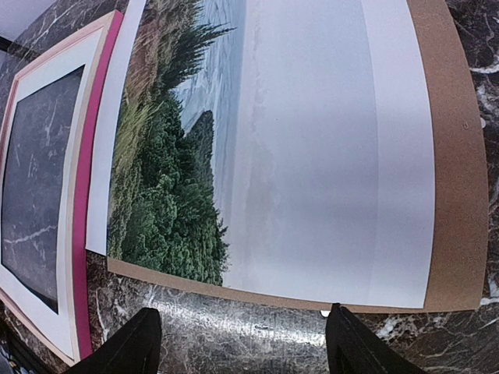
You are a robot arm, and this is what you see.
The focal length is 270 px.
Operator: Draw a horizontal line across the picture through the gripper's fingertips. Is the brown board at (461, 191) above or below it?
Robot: above
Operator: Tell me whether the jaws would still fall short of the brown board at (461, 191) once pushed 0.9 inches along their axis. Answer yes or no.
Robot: yes
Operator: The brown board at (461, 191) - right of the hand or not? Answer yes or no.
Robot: yes
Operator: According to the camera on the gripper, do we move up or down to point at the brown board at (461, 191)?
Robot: up
